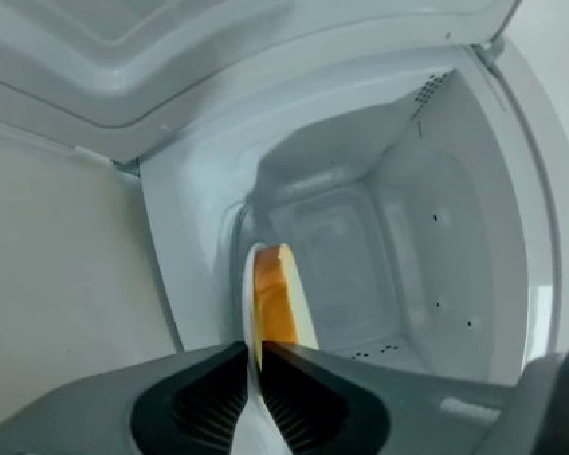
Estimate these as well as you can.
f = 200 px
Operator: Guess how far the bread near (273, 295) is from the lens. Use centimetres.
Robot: 12
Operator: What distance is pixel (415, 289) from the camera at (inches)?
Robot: 12
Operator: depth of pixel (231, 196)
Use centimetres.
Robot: 18
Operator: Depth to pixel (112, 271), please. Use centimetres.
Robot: 9
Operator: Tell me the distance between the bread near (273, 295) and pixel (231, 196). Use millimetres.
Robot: 99
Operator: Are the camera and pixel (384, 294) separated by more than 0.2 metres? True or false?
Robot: true
